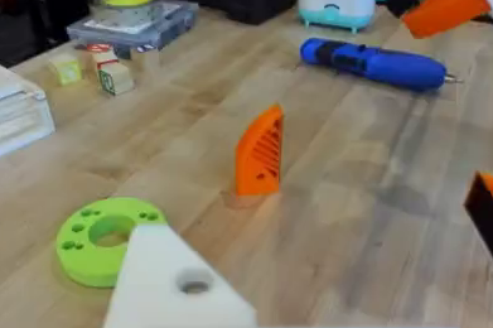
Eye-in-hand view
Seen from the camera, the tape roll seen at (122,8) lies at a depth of 691 mm.
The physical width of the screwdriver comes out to 40 mm.
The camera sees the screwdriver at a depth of 608 mm.
